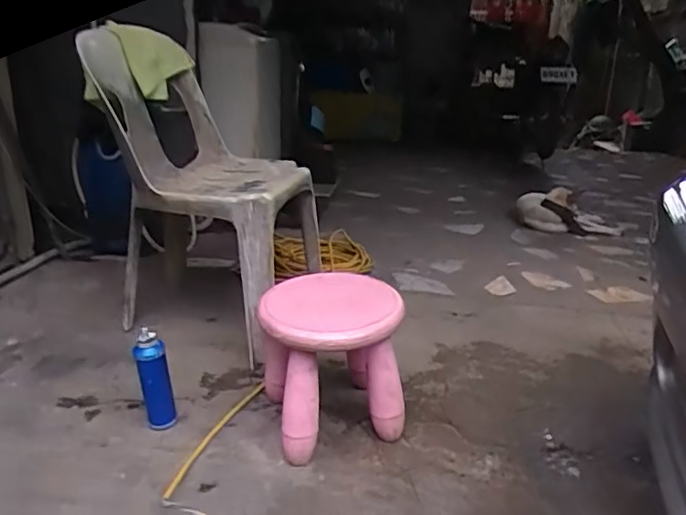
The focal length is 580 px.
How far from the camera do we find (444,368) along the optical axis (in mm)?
1433

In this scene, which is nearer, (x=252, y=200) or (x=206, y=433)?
(x=206, y=433)

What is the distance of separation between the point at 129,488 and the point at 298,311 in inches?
18.41

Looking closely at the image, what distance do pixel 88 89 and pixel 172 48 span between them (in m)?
0.257

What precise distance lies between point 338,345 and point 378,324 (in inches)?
3.35

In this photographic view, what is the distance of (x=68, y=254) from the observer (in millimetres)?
2096

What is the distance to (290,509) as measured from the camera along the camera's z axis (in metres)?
1.039

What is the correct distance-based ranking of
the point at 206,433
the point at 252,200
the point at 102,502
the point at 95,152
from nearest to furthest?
1. the point at 102,502
2. the point at 206,433
3. the point at 252,200
4. the point at 95,152

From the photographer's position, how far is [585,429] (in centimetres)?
120.4

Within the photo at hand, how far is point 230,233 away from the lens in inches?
96.57

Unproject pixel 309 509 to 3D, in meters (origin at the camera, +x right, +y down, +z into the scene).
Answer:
(-0.059, 0.451, 1.035)

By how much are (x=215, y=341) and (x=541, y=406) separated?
2.883ft

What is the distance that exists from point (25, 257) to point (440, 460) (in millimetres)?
1671

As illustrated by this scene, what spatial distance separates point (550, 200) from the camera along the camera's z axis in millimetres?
2624

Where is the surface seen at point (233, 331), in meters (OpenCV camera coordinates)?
(-0.309, 0.208, 1.632)

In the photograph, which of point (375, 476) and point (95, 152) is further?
point (95, 152)

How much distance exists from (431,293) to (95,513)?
1.103 metres

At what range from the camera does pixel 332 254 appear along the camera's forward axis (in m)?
2.196

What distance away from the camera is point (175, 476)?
1085 millimetres

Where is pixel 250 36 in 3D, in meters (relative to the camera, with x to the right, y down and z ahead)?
(-0.423, -1.010, 2.645)

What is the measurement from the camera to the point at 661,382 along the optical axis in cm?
85.6

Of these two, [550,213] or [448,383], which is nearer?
[448,383]

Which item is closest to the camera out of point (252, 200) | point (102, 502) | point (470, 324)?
point (102, 502)
